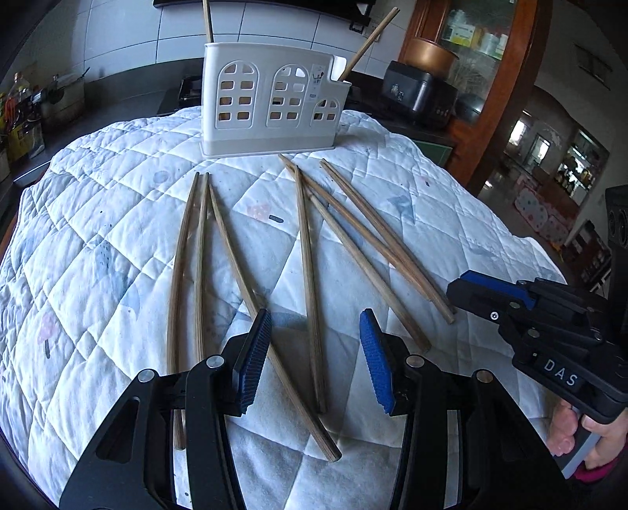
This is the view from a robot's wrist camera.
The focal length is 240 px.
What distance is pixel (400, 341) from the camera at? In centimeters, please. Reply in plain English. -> It's 8.8 centimetres away.
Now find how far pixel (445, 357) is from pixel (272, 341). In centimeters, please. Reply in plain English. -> 12.1 centimetres
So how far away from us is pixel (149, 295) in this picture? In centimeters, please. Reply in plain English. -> 13.0 centimetres or so.
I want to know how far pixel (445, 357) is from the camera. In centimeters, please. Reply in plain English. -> Estimated at 14.6 centimetres.
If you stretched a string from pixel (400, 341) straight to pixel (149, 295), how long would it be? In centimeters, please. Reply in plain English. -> Estimated: 14.9 centimetres.
